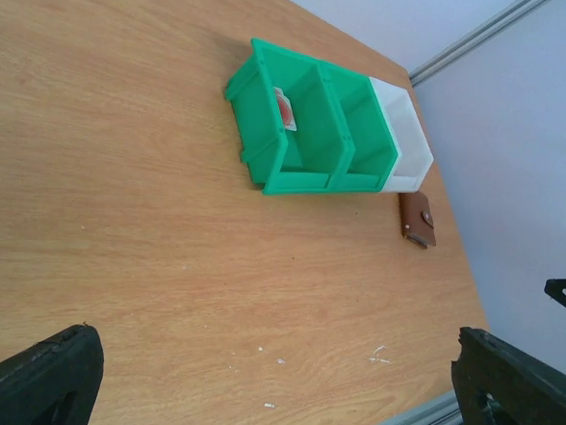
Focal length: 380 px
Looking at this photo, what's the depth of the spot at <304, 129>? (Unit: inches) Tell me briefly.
Along the camera's viewing axis, the spot at <304, 129> is 21.6 inches out.
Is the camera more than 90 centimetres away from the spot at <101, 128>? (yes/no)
No.
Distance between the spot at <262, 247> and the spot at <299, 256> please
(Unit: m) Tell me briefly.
The spot at <299, 256> lies at a distance from the spot at <262, 247> of about 0.059 metres.
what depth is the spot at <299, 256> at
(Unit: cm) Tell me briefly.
In this image, the depth of the spot at <299, 256> is roughly 47.8 centimetres.
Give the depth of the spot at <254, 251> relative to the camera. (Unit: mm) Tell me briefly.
The spot at <254, 251> has a depth from the camera of 435 millimetres.
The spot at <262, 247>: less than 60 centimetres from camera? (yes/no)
Yes.
